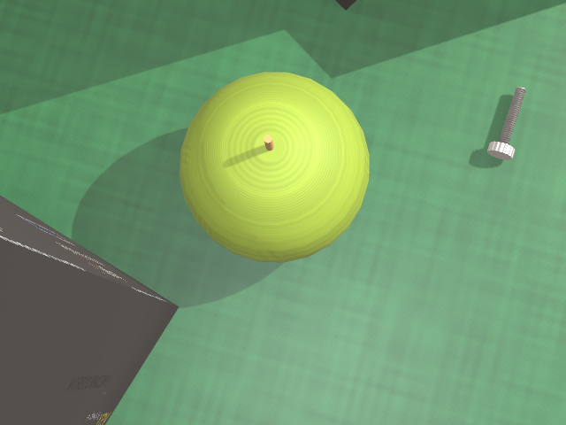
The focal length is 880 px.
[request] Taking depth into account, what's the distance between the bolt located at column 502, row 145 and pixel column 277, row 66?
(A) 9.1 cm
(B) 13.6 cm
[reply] A
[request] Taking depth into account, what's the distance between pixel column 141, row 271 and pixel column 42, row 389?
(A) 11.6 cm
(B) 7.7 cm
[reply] A
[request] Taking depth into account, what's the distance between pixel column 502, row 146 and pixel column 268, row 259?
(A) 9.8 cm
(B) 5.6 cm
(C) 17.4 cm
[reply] A
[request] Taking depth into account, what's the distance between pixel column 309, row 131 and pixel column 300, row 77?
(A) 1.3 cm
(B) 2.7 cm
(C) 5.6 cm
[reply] B
